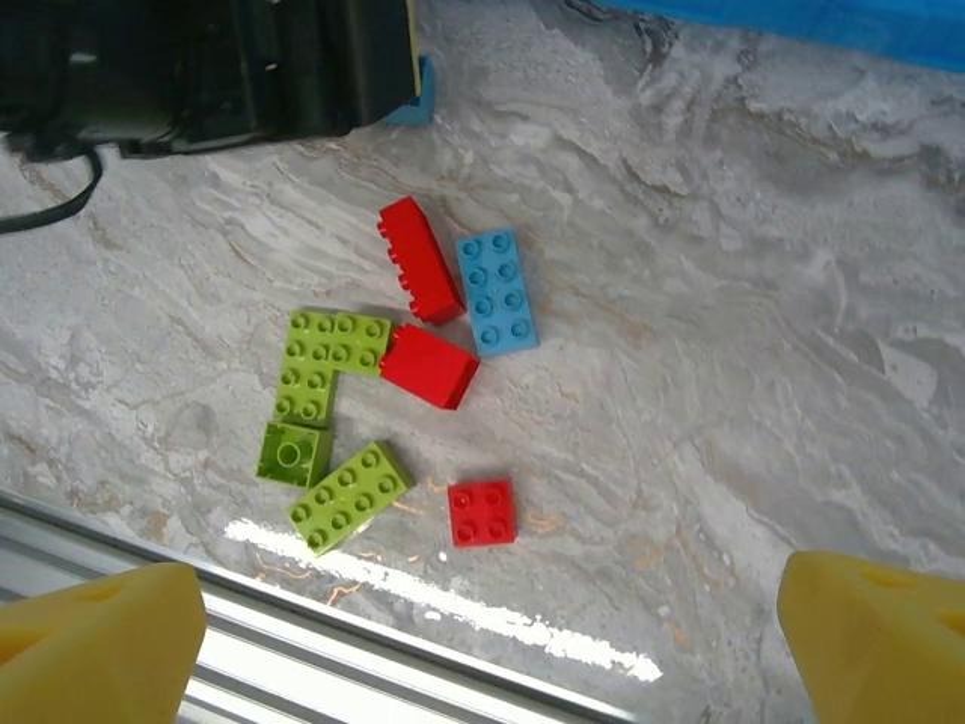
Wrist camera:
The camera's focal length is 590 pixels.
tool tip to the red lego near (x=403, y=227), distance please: The red lego near (x=403, y=227) lies roughly 0.245 meters from the fingertips.
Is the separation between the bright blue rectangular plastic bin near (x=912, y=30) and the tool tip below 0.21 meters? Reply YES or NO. NO.
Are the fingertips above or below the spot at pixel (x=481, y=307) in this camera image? In the camera image, the fingertips are below the spot at pixel (x=481, y=307).
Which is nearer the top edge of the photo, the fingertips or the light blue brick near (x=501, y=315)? The light blue brick near (x=501, y=315) is closer to the top edge than the fingertips.
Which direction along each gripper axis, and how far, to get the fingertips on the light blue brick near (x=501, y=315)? Measured from the fingertips in the gripper frame, the light blue brick near (x=501, y=315) lies 0.008 meters to the right, 0.037 meters down and 0.219 meters forward.
